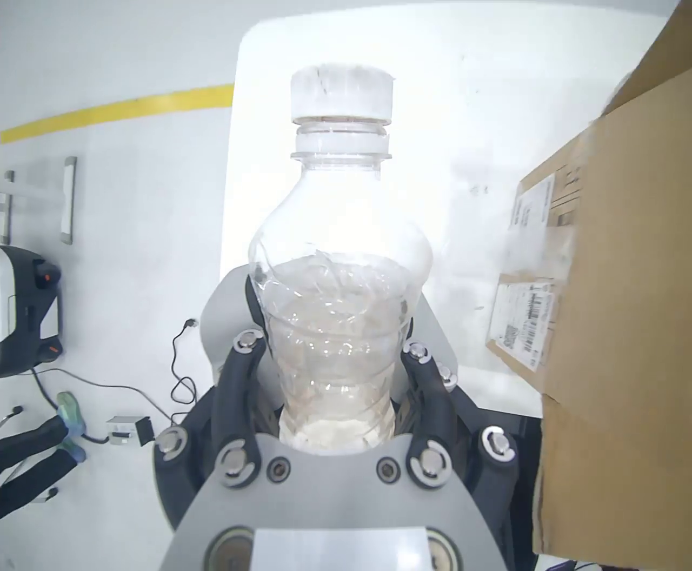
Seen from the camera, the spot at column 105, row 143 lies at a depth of 126 cm.
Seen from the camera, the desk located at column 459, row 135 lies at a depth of 36 cm.
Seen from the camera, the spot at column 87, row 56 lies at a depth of 128 cm.
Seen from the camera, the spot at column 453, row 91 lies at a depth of 35 cm.
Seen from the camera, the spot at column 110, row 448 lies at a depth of 138 cm.
